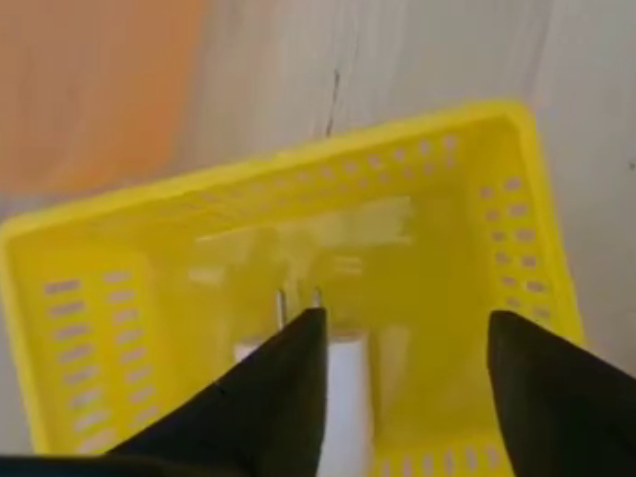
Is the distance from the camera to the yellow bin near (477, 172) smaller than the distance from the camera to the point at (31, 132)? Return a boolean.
true
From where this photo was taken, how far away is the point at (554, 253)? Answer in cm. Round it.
approx. 15 cm
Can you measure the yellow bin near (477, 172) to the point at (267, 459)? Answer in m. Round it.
approx. 0.14 m
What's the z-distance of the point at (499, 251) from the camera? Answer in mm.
approx. 188 mm
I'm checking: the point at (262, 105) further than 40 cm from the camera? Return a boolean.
false
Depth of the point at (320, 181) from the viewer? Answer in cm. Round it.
approx. 18 cm
